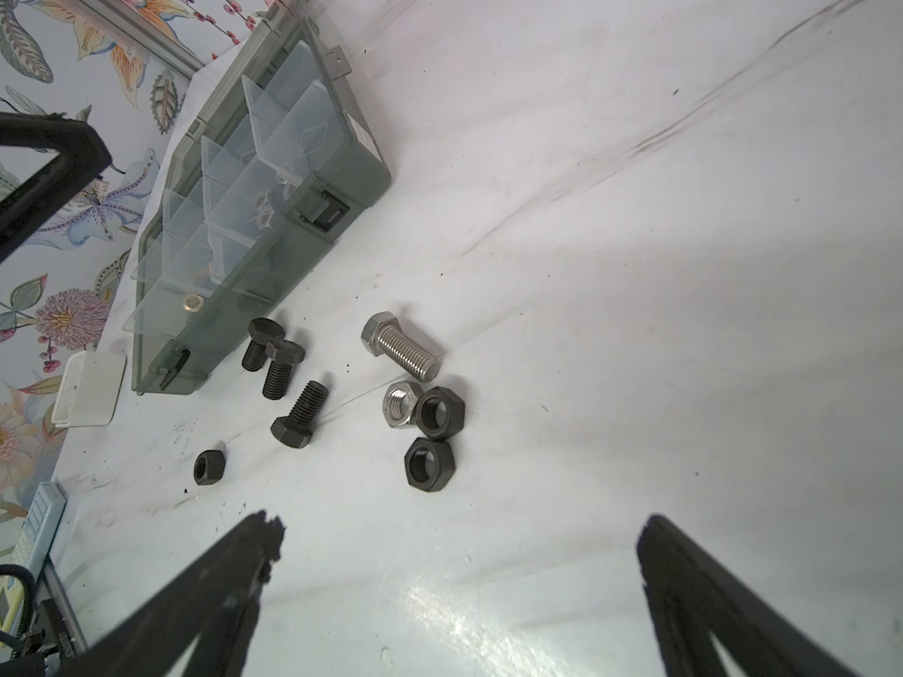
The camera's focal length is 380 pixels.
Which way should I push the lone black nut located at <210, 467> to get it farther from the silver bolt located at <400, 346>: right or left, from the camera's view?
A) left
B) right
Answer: A) left
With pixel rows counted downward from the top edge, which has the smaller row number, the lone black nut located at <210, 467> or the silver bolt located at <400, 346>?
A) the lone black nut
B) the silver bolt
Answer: B) the silver bolt
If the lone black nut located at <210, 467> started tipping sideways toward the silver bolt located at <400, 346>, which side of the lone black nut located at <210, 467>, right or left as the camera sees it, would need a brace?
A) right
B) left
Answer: A) right
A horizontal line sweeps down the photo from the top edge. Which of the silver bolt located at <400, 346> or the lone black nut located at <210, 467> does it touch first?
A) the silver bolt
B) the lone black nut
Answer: A) the silver bolt
